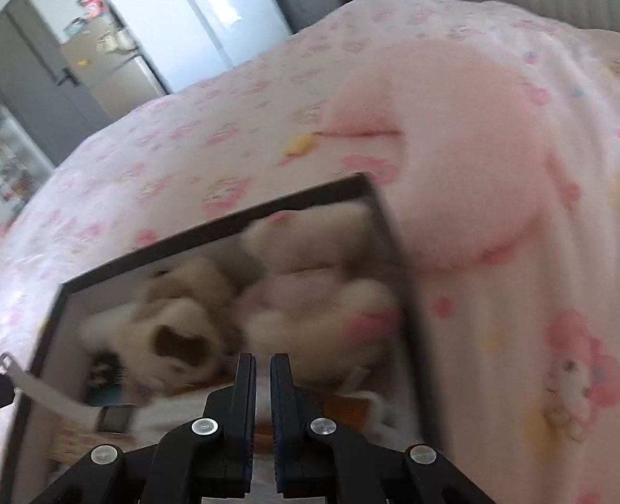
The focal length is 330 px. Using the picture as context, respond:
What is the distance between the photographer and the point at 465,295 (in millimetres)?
218

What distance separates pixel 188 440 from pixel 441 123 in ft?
0.877

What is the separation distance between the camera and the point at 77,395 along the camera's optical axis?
0.714 feet

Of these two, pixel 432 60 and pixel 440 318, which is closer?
pixel 440 318

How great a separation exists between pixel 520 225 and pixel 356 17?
2.879 feet

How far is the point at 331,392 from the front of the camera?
0.451 ft

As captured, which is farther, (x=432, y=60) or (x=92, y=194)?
(x=92, y=194)

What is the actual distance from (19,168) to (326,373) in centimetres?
289.6

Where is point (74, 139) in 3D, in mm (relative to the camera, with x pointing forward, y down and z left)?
(2072, -999, 1895)

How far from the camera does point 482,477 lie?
0.134 metres

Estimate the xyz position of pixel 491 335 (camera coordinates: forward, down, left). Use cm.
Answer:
(19.2, 5.2, -12.5)

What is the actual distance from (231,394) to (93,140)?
1.275 m

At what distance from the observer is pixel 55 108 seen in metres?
1.833

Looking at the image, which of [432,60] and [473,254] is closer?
[473,254]

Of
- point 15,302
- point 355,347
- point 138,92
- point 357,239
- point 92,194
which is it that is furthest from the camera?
point 138,92

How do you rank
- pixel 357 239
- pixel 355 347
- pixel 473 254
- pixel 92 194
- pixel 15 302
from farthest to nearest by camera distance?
pixel 92 194 > pixel 15 302 > pixel 473 254 > pixel 357 239 > pixel 355 347

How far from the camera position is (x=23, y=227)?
779mm

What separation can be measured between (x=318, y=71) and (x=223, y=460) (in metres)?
0.726

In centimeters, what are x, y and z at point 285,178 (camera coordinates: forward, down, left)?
(39.8, -9.2, 2.8)

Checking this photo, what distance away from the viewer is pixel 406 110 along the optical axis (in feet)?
0.987

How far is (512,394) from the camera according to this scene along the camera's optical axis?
0.160m

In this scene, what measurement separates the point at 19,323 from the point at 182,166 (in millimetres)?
443

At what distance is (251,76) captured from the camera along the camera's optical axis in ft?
2.630
